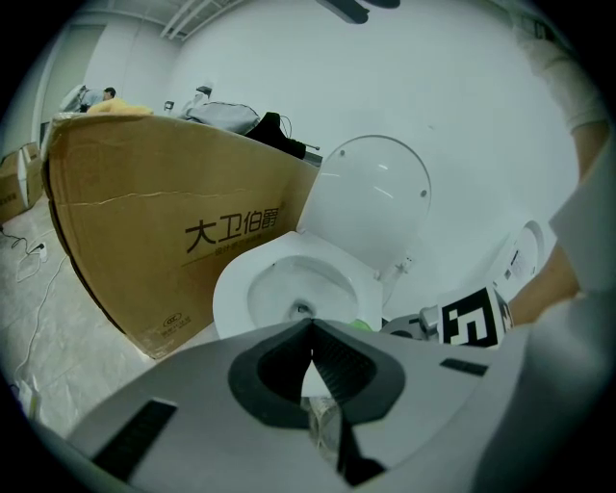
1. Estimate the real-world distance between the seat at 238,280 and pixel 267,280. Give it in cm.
15.1 centimetres
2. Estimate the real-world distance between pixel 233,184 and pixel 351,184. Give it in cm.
33.3 centimetres
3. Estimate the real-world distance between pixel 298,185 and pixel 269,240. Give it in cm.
25.6 centimetres
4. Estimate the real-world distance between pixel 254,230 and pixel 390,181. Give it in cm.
45.3 centimetres
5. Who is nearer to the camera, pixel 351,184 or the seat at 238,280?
the seat at 238,280
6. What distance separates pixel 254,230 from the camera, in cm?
47.1 centimetres
